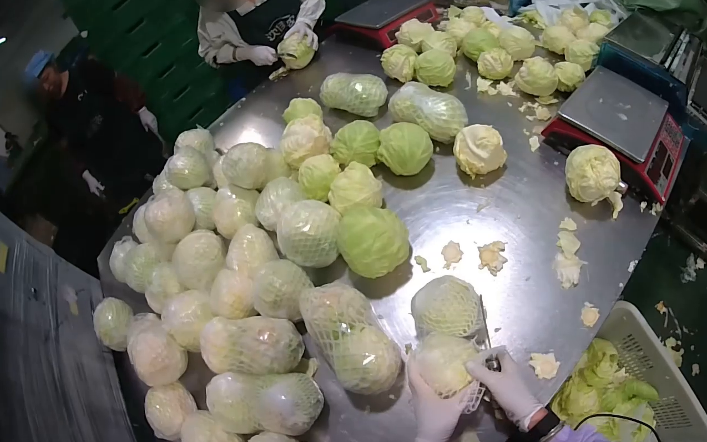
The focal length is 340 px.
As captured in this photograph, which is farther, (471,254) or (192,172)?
(192,172)

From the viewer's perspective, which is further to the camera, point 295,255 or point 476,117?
point 476,117

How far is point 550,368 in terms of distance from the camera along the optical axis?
462 millimetres

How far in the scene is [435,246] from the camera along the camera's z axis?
2.147 feet

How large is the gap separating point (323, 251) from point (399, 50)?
0.621 metres

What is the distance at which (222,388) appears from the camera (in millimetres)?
521

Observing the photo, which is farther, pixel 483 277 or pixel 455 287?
pixel 483 277

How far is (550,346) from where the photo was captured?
489 mm

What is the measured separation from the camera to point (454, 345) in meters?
0.466

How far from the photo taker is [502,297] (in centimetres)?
56.6

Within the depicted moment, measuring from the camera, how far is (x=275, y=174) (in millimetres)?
788

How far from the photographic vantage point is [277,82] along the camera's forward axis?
1.172 metres

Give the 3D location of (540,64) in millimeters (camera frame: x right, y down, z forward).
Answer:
(453, -421, 717)

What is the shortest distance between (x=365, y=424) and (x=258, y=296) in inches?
11.64

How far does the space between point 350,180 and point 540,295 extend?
1.390 ft

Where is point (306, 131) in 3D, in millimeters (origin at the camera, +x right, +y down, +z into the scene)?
(-115, -208, 783)

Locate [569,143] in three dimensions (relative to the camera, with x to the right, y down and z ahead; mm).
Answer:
(491, -196, 666)

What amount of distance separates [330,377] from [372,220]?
0.299 meters

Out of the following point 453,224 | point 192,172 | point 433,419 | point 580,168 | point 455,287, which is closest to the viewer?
point 433,419

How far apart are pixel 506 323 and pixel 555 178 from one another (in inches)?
13.71

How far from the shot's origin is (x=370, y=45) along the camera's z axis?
42.10 inches

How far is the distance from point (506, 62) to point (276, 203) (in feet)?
2.299

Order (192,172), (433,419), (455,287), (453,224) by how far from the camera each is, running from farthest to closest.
(192,172) > (453,224) > (455,287) > (433,419)
